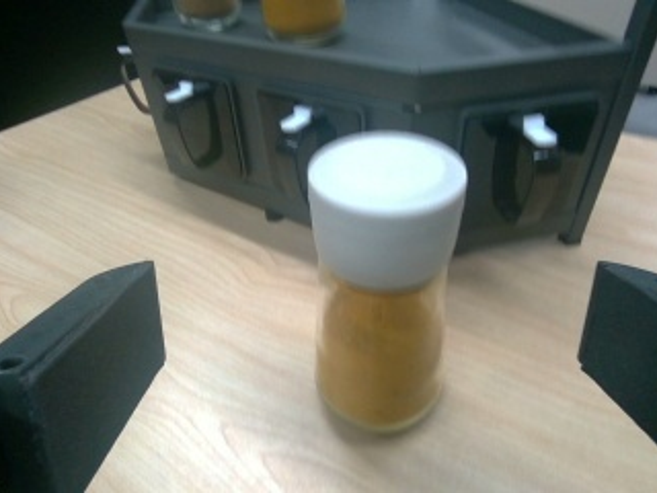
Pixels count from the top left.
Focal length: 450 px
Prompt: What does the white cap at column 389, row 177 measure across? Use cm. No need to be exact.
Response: 5

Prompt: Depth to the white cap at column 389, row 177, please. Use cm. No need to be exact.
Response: 16

